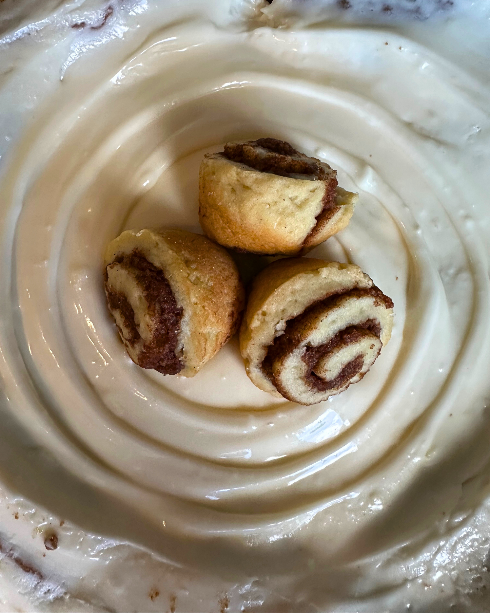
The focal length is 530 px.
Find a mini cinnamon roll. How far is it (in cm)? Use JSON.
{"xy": [270, 199], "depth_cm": 12.4}
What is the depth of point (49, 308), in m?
0.150
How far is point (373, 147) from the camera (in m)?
0.162
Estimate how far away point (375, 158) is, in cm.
16.2
